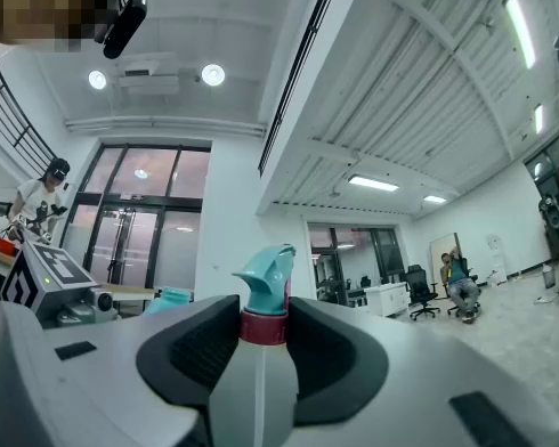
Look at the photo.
is the spot at pixel (363, 203) nearer to camera compared to the spot at pixel (169, 282)
Return a boolean. -> False
Distance of the spot at pixel (363, 203) relative to the spot at pixel (140, 330)? (in m) -> 4.72
Compute the depth of the spot at pixel (137, 220) in camera coordinates. (in m) -> 2.90
Depth check: which is nearer the camera, the spot at pixel (152, 206) or the spot at pixel (330, 241)? -> spot at pixel (152, 206)
Distance, the spot at pixel (137, 220) to the spot at pixel (169, 282)? (in m) -> 1.45
Work out how far the spot at pixel (330, 241) is from the spot at pixel (152, 206). (in m) -> 4.14
Can you tell how much farther the camera is from the spot at pixel (140, 121) than from the spot at pixel (140, 330)? (in m) -> 2.81
